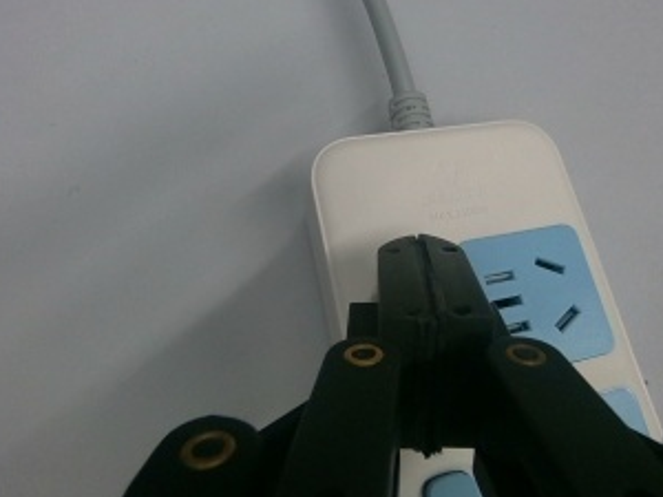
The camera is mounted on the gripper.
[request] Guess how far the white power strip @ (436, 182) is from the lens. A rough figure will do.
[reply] The camera is separated from the white power strip @ (436, 182) by 0.12 meters.
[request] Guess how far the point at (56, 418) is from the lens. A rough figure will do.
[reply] The camera is separated from the point at (56, 418) by 0.13 meters.
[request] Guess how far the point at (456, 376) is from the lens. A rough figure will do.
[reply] The camera is separated from the point at (456, 376) by 0.08 meters.
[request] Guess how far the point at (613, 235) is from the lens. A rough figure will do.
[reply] The camera is separated from the point at (613, 235) by 0.16 meters.
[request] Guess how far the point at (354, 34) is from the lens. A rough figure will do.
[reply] The camera is separated from the point at (354, 34) by 0.17 meters.
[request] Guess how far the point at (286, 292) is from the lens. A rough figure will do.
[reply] The camera is separated from the point at (286, 292) by 0.14 meters.
